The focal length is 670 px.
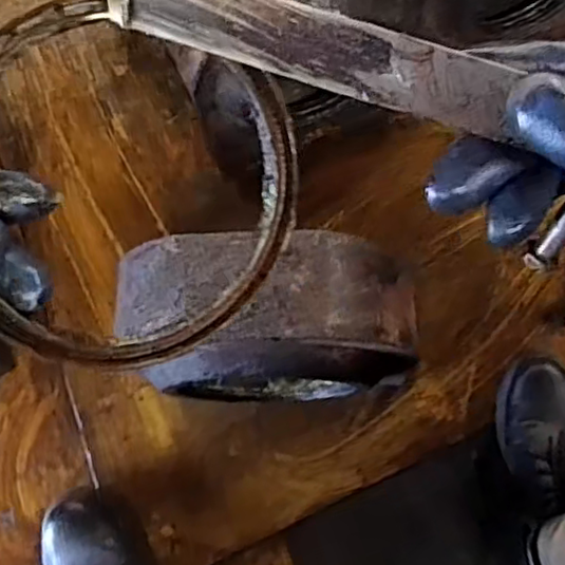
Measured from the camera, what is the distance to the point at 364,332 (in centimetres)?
56.0

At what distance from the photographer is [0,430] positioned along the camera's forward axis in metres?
0.865

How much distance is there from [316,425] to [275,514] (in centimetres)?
10.7

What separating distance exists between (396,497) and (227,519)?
0.195 metres

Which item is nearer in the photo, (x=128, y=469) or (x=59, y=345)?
(x=59, y=345)

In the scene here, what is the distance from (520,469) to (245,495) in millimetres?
310

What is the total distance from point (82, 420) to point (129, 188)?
308 mm

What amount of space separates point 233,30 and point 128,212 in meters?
0.675

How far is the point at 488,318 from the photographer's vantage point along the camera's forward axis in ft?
2.685

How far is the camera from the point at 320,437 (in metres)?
0.820

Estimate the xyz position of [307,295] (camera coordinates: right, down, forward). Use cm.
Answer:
(2.2, 0.9, 55.6)

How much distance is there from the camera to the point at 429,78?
0.272m

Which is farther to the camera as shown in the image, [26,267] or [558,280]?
[558,280]

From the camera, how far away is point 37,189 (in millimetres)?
328

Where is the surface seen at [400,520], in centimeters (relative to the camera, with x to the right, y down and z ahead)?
(13.7, 26.8, 80.3)

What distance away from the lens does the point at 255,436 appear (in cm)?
83.7

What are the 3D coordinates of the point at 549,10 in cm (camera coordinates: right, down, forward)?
(36.3, -36.9, 84.8)

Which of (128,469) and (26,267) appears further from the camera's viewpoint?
(128,469)

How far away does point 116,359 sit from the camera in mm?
376

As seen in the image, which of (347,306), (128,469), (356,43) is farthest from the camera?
(128,469)

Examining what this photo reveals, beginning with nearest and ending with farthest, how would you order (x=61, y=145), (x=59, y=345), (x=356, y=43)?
(x=356, y=43), (x=59, y=345), (x=61, y=145)

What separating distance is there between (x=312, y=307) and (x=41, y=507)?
0.482m

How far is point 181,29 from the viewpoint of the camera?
286mm
